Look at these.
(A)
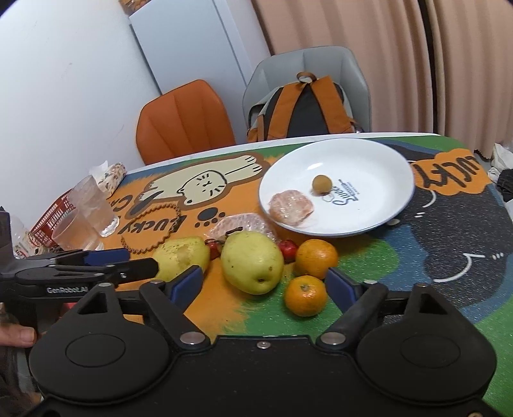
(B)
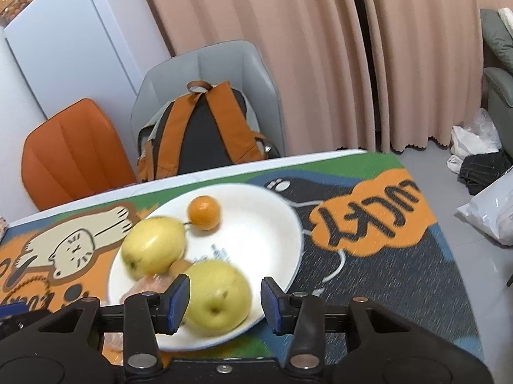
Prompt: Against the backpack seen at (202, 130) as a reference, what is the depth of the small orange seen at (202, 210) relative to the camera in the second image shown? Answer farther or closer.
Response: Closer

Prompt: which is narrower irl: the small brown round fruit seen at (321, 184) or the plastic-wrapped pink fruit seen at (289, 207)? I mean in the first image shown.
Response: The small brown round fruit

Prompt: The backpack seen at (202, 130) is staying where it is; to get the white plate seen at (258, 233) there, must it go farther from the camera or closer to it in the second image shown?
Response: Farther

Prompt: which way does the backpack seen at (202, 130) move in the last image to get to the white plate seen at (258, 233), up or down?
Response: Down

